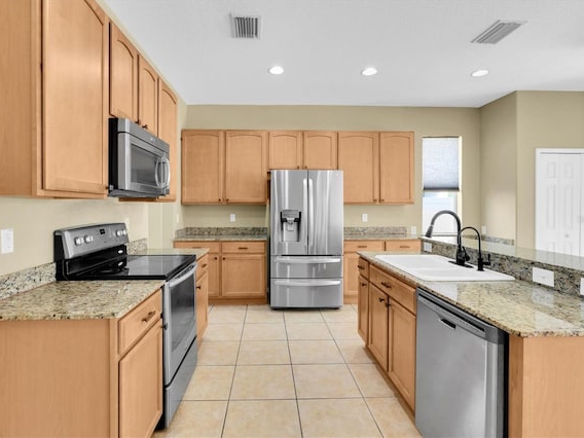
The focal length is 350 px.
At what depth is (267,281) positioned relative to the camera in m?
4.47

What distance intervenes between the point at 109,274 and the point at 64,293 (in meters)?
0.37

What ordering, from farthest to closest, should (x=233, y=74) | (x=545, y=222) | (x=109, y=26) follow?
(x=545, y=222) → (x=233, y=74) → (x=109, y=26)

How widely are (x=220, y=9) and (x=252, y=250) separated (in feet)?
8.88

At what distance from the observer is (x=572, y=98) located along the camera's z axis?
4.59 meters

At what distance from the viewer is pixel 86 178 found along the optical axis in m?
1.74

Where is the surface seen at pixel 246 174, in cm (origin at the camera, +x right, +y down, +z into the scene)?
(-63, -61, 471)

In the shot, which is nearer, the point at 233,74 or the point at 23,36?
the point at 23,36

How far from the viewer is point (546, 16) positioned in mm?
2762

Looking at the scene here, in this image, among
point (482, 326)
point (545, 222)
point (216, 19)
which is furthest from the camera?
point (545, 222)

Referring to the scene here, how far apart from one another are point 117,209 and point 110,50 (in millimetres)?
1241

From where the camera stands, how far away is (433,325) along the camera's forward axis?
175 cm

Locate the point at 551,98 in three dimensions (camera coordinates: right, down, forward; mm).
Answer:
(3363, -1567, 4561)

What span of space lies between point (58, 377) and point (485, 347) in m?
1.70

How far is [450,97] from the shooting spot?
471cm

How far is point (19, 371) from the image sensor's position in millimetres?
1369

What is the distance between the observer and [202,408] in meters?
2.22

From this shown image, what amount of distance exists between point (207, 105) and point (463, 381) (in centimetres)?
464

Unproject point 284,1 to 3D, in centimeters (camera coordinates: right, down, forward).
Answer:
(-6, -157, 250)

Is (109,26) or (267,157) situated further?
(267,157)

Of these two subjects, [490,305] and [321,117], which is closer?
[490,305]

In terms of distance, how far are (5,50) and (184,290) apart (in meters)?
1.59

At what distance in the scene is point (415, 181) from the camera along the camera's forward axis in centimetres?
524
